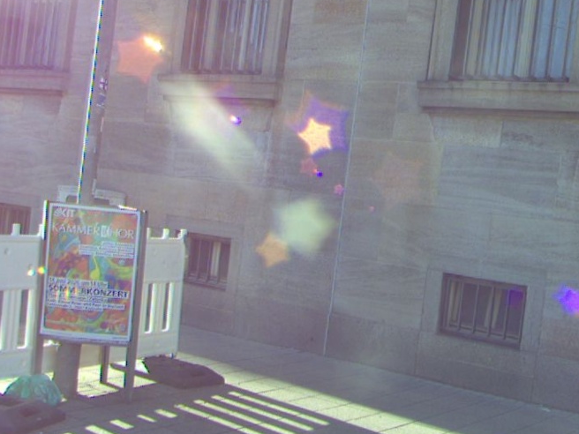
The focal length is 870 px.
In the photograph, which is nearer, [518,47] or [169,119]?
[518,47]

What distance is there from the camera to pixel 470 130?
7594 millimetres

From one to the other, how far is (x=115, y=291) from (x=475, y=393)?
3177 millimetres

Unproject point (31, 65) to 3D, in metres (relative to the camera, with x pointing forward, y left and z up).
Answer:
(11.94, 3.31, 1.89)

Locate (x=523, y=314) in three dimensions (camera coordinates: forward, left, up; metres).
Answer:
(7.34, -2.03, -0.81)

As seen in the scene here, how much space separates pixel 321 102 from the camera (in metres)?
8.65

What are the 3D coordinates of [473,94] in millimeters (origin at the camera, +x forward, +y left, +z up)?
(7448, -1609, 1022)

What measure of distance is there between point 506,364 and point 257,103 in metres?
3.69

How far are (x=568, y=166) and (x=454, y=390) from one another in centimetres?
208

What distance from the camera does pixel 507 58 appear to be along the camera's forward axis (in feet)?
25.5

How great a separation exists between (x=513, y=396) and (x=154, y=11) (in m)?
5.87

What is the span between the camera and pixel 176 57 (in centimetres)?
990

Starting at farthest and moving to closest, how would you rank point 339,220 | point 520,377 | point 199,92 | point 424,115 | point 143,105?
point 143,105 → point 199,92 → point 339,220 → point 424,115 → point 520,377

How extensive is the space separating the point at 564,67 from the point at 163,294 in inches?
147

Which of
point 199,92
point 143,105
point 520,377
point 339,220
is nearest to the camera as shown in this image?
point 520,377

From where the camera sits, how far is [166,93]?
987 centimetres

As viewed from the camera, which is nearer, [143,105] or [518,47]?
[518,47]

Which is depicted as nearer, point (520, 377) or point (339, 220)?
point (520, 377)

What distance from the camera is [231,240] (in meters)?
9.50

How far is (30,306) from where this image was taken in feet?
19.7

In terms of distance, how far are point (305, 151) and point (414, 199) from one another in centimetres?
136

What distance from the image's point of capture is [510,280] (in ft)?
23.8

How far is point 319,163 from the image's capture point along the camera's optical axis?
8592 mm
